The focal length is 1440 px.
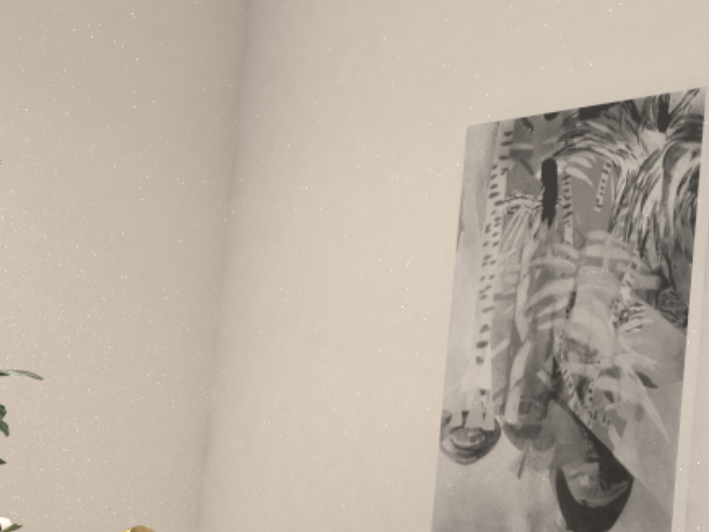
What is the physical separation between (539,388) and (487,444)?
0.21 m

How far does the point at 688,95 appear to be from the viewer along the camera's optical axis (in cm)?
342

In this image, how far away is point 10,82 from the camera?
4203 mm

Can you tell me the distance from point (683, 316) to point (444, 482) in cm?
81

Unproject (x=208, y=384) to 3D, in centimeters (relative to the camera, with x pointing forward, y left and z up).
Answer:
(464, 47, -38)

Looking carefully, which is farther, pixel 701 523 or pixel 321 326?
pixel 321 326

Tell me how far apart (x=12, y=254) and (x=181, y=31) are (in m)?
0.96

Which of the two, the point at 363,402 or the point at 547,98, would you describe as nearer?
the point at 547,98

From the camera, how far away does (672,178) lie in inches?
134

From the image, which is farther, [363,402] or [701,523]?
[363,402]

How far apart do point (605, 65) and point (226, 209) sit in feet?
4.93

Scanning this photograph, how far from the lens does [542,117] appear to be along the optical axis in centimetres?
373

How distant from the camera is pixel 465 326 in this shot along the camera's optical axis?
3.80 meters

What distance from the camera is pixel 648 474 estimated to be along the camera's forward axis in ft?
10.9

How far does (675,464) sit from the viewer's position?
3.27m

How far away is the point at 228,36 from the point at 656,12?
5.37 ft

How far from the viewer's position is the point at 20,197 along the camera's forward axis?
13.8 feet

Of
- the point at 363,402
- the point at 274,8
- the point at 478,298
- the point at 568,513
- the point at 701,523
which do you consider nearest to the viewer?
the point at 701,523

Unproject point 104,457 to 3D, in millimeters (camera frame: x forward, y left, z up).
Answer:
(4355, 765, -588)

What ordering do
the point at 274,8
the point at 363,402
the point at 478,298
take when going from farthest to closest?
the point at 274,8 → the point at 363,402 → the point at 478,298

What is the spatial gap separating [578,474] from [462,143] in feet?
3.32

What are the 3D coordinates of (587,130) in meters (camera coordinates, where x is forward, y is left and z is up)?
(3.62, -0.56, 0.33)

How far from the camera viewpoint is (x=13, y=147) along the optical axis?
4197 mm
